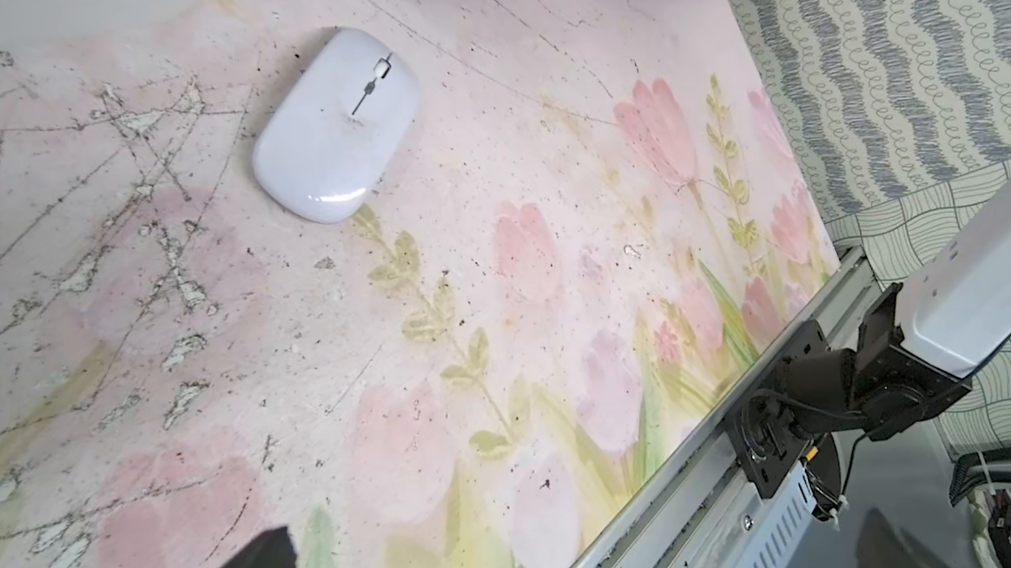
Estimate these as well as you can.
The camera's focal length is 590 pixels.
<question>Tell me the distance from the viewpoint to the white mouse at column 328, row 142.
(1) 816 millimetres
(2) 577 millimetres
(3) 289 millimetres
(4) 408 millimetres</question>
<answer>(3)</answer>
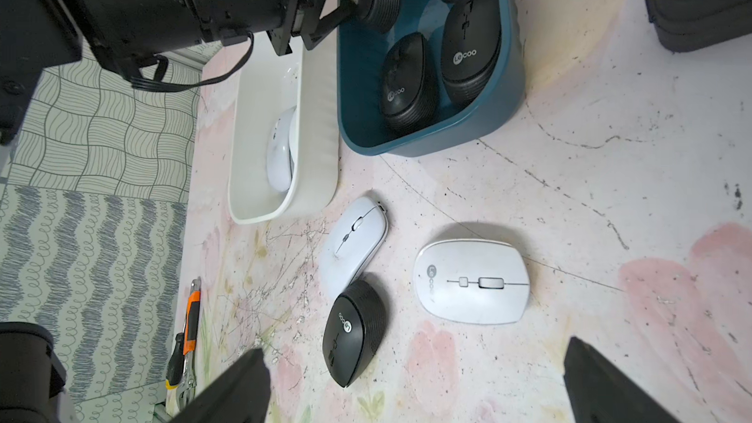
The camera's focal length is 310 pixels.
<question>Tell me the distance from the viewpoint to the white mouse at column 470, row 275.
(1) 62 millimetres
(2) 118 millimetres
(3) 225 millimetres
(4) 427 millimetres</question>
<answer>(3)</answer>
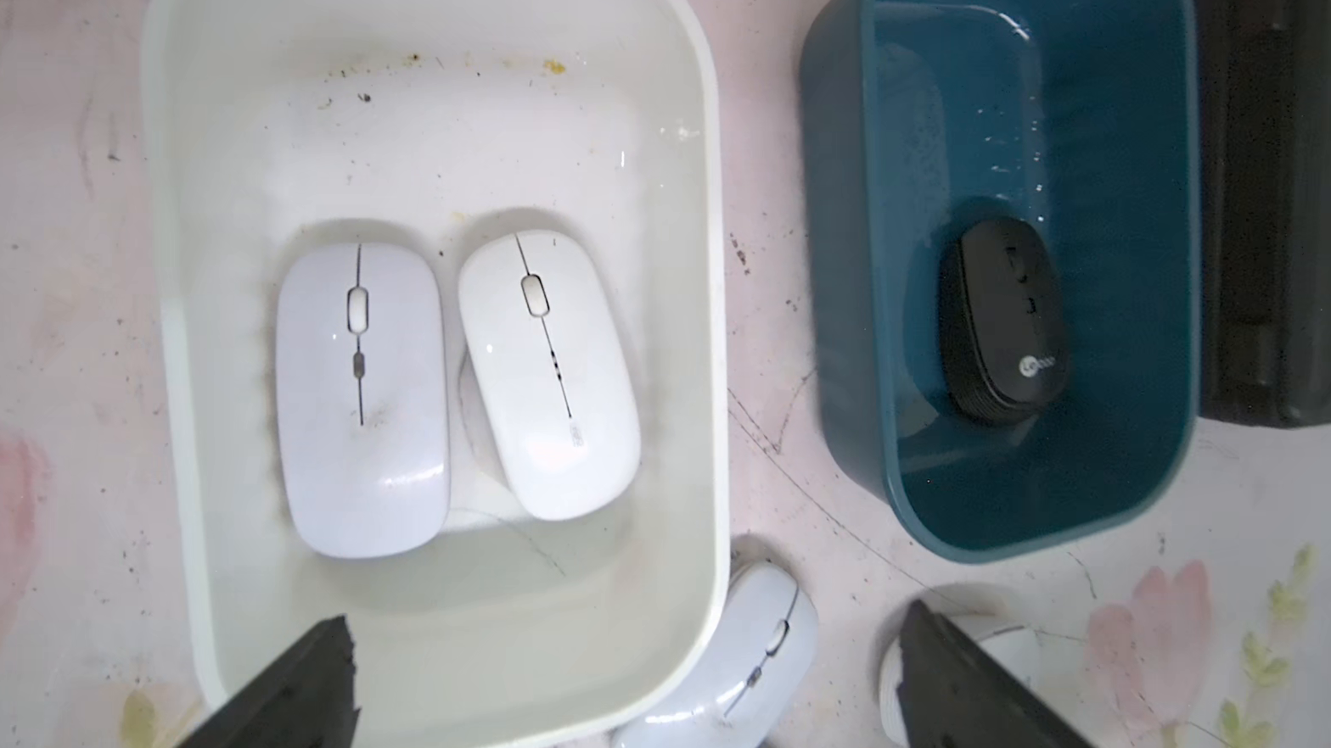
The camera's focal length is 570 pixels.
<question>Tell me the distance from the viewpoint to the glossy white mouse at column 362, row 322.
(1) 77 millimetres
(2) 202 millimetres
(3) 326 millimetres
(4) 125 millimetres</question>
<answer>(2)</answer>
